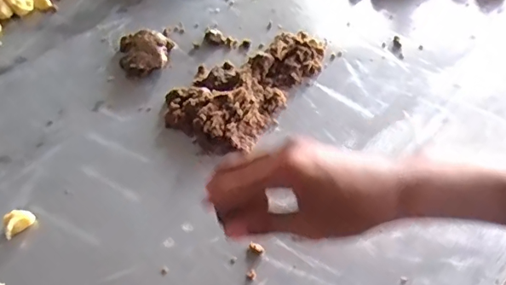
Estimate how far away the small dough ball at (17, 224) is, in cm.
36.8
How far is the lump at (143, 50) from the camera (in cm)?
48.2
